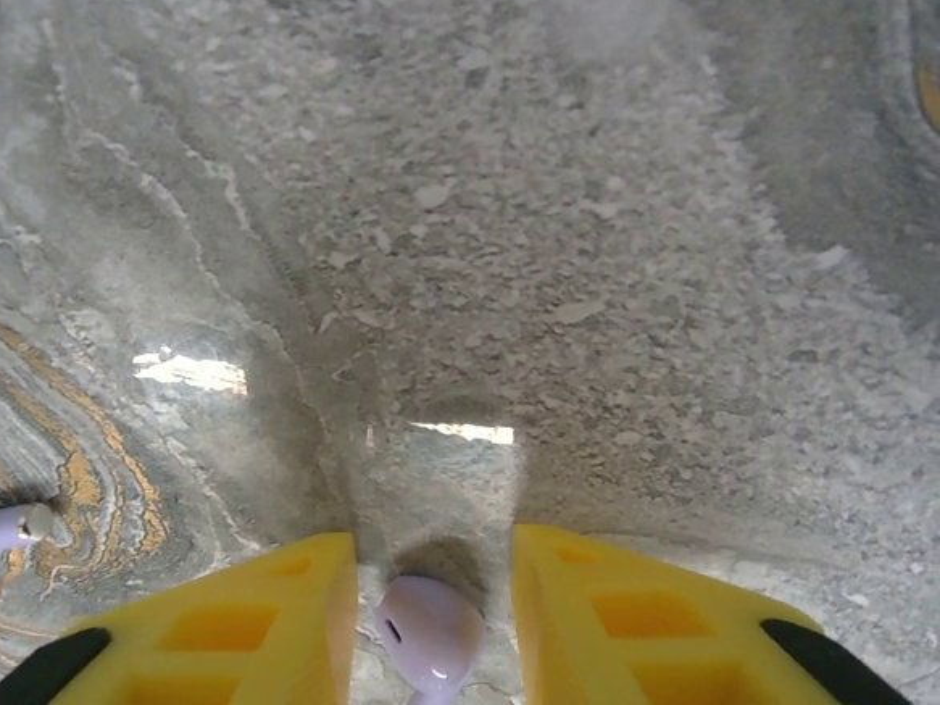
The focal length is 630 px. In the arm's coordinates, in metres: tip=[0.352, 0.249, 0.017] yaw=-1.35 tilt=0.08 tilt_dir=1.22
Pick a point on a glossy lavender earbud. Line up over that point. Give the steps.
Glossy lavender earbud: pixel (429, 625)
Spot straight below the gripper: (434, 546)
Gap right in the picture: about -0.001 m
Gap up in the picture: about -0.008 m
Picture right, in the arm's axes = (cos(yaw), sin(yaw)) = (cos(-1.35), sin(-1.35)) = (0.219, -0.976)
Picture up, in the arm's axes = (-sin(yaw), cos(yaw)) = (0.976, 0.219)
Move = gap right * picture right + gap up * picture up = -0.001 * (0.219, -0.976) + (-0.008) * (0.976, 0.219) = (-0.008, -0.001) m
New position = tip + move = (0.352, 0.249) + (-0.008, -0.001) = (0.344, 0.248) m
Length of the move = sqrt((-0.008)^2 + (-0.001)^2) = 0.008 m
Lined up to begin with (within 0.02 m)? 0.008 < 0.02, so yes
